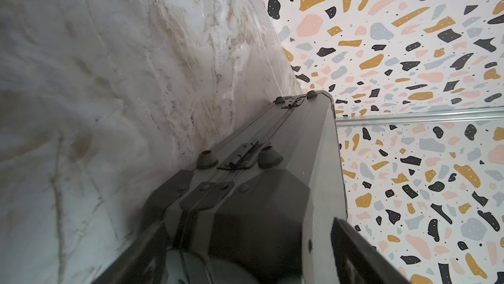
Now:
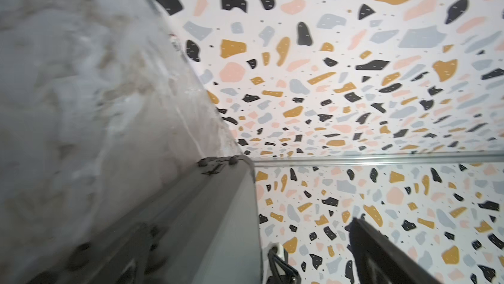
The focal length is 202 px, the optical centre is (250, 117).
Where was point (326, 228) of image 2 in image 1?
[405, 187]
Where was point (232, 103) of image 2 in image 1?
[306, 59]
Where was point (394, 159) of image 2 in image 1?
[503, 112]
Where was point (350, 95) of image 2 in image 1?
[446, 33]
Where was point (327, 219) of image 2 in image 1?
[407, 177]
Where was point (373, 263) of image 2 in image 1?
on the gripper
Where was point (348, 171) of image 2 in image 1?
[435, 128]
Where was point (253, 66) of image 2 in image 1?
[331, 15]
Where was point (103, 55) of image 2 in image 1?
[228, 10]
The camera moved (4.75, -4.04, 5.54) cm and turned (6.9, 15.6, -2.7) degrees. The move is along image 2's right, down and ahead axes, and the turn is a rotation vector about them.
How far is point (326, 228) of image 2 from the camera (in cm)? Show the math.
In image 1: (405, 187)
Lens distortion: small, but non-square pixels can throw off triangulation
Depth by eye: about 71.3 cm
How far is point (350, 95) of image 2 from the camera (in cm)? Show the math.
In image 1: (446, 33)
Lens distortion: small, but non-square pixels can throw off triangulation
Depth by eye: about 47.6 cm
